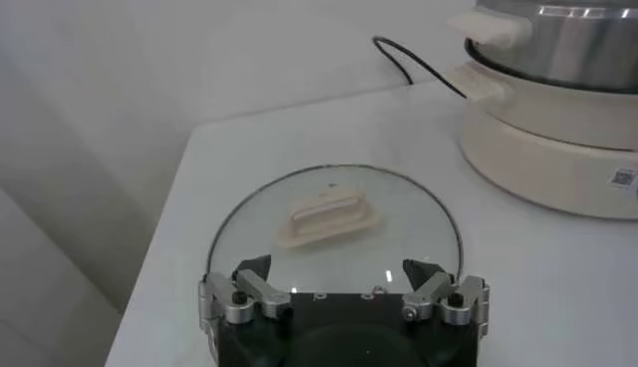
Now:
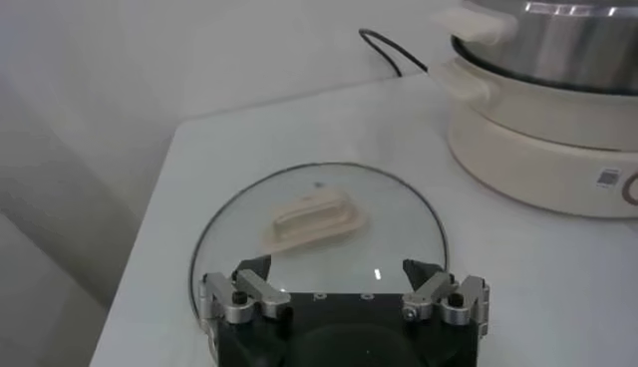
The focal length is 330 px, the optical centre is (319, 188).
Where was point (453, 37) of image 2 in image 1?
[467, 41]
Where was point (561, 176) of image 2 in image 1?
[575, 176]
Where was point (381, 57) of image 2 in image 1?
[393, 64]
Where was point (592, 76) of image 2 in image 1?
[606, 76]
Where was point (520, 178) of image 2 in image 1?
[534, 178]
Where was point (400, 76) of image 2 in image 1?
[411, 83]
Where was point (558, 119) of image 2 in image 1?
[572, 119]
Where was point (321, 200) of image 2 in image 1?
[337, 197]
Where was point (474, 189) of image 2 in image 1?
[486, 191]
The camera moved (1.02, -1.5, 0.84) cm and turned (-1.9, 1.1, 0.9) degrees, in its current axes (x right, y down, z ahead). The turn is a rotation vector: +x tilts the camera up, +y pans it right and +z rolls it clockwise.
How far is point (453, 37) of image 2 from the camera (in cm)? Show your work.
Same point in image 1: (467, 41)
Lens distortion: small
Without the rotation = (467, 41) rotated by (1.9, -1.1, -0.9) degrees = (459, 27)
Shift in y = 27 - 37 = -10 px
Pixels from centre = 27 - 188 = -161 px
Depth = (focal length * move down - pixels from centre * move ahead) / shift = (330 * (-1.5) - (-161) * 0.84) / (-10) = (-495 - (-135.24)) / (-10) = -359.76 / (-10) = 36.0 cm
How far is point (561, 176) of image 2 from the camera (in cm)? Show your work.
Same point in image 1: (575, 176)
Lens distortion: small
Without the rotation = (575, 176) rotated by (1.9, -1.1, -0.9) degrees = (565, 161)
Shift in y = 161 - 176 = -15 px
Pixels from centre = 161 - 188 = -27 px
Depth = (focal length * move down - pixels from centre * move ahead) / shift = (330 * (-1.5) - (-27) * 0.84) / (-15) = (-495 - (-22.68)) / (-15) = -472.32 / (-15) = 31.5 cm
